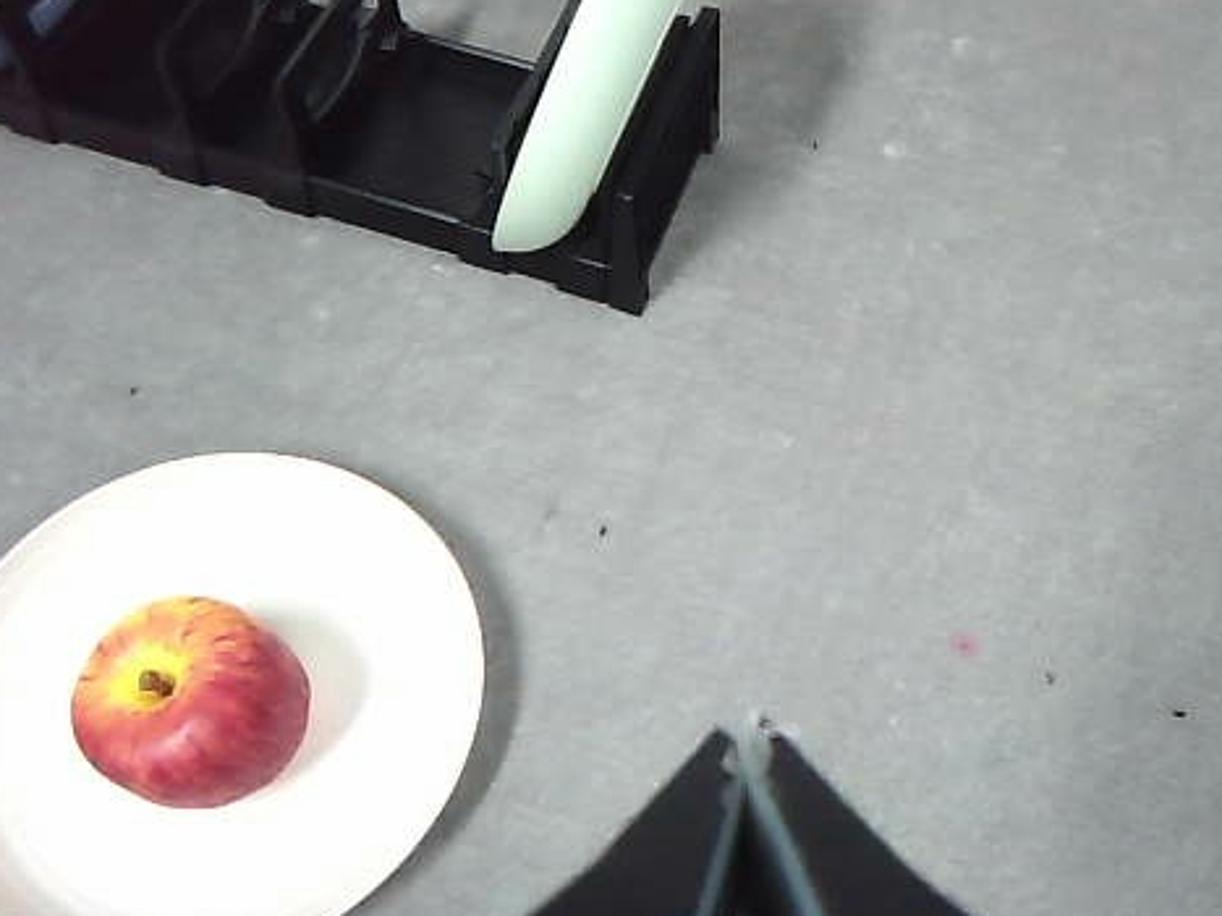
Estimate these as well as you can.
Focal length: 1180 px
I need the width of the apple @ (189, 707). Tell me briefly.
roughly 0.074 meters
